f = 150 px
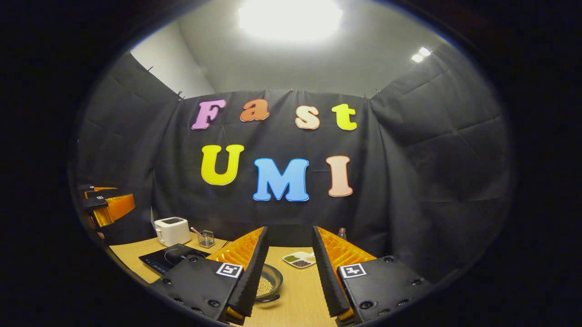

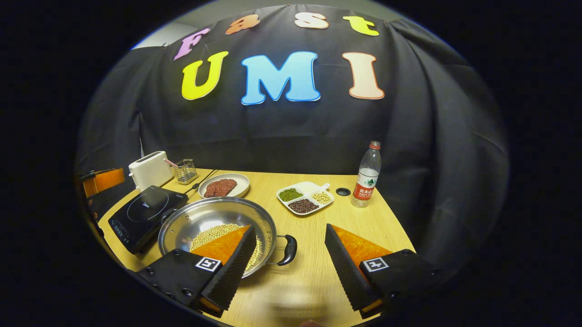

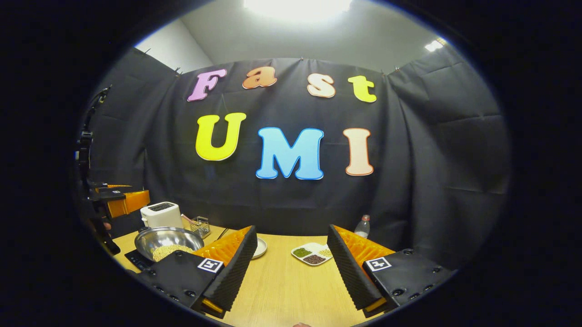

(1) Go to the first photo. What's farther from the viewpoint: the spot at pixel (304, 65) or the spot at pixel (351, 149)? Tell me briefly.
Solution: The spot at pixel (304, 65) is farther.
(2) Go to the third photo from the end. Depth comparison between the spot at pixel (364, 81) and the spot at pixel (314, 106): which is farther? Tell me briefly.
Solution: Farther: the spot at pixel (364, 81)
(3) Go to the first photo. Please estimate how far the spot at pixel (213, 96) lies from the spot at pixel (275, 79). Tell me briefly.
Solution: ~5.8 ft
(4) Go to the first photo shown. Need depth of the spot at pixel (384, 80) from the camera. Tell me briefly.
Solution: 6.1 ft from the camera.
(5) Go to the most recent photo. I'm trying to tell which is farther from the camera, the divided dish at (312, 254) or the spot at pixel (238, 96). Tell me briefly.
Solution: It would be the spot at pixel (238, 96).
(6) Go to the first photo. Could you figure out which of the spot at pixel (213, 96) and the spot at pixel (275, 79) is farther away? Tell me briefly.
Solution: The spot at pixel (275, 79) sits farther back.
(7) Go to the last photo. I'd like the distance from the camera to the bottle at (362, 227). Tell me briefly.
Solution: 1.5 ft.
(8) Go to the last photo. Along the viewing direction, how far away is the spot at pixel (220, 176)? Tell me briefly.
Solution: Its depth is about 2.4 ft.
